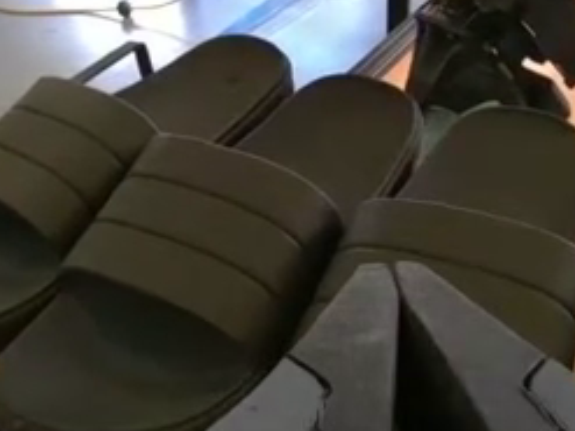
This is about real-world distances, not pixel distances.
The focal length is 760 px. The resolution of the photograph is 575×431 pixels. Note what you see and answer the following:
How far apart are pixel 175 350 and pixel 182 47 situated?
95.73 inches

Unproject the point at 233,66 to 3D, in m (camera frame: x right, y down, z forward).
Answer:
(-0.030, -0.085, 0.425)

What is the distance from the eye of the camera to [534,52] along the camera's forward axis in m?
0.516

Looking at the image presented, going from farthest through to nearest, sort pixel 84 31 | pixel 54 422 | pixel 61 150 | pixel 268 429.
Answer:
1. pixel 84 31
2. pixel 61 150
3. pixel 54 422
4. pixel 268 429

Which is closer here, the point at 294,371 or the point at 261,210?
the point at 294,371

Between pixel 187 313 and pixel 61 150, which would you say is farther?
pixel 61 150

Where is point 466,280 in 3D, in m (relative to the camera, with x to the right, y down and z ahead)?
(0.058, 0.021, 0.243)

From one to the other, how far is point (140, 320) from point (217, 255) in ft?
0.146

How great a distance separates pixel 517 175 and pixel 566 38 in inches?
9.05

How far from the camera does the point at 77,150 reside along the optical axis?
322 mm

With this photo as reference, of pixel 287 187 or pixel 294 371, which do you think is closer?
pixel 294 371

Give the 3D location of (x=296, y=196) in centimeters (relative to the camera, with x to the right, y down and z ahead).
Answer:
(0.4, -0.7, 29.0)

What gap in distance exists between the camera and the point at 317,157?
0.363m

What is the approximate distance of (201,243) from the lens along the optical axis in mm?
287

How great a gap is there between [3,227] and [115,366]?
0.094 meters

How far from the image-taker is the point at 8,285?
0.312 m

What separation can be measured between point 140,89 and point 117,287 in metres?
0.133

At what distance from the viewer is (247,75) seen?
419mm

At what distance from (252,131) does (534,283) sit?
0.640 feet

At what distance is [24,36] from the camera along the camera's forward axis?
2751 mm

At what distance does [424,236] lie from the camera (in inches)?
10.26

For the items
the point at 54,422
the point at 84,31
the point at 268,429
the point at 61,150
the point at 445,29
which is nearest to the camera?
the point at 268,429

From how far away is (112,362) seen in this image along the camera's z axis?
28.6 centimetres
